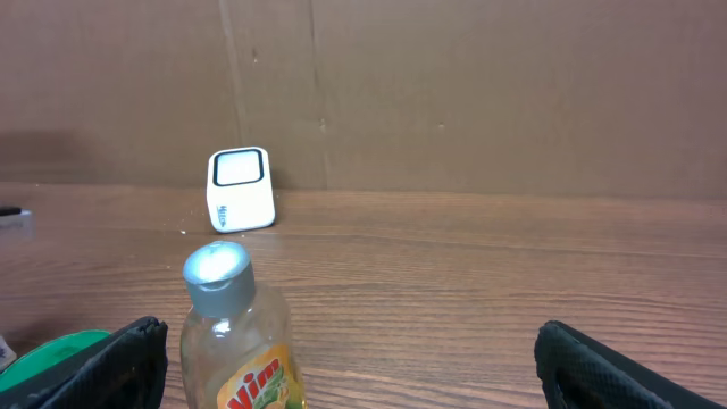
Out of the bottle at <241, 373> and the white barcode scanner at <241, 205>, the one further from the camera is the white barcode scanner.
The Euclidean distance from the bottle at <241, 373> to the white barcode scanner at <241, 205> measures thirty-six centimetres.
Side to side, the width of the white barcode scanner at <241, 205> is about nine centimetres.
